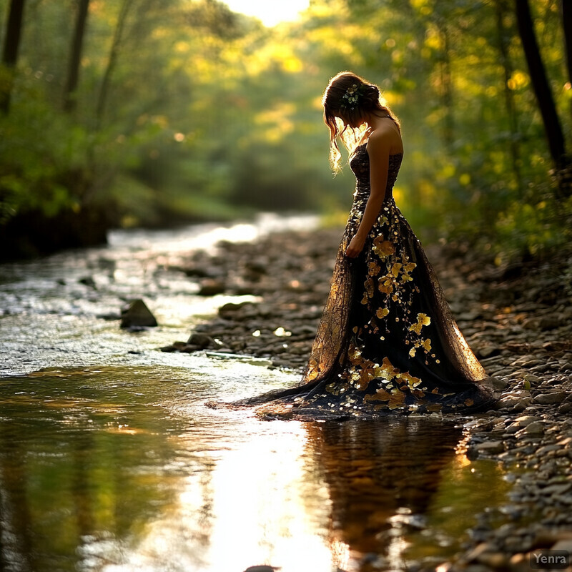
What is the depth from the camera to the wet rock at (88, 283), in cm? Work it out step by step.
Edges: (78, 279), (96, 287)
Actual span across the line of sight ≈ 33.7 cm
Apparent span = √((96 - 78)² + (287 - 279)²) = 20 px
Focal length ≈ 770 px
Depth = focal length × actual span / apparent span = 770 × 33.7 / 20 = 1297.5 cm
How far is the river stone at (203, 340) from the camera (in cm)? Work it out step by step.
Edges: (186, 342), (216, 342)
Actual span across the line of sight ≈ 31.4 cm
Apparent span = 216 - 186 = 30 px
Depth = focal length × actual span / apparent span = 770 × 31.4 / 30 = 805.9 cm
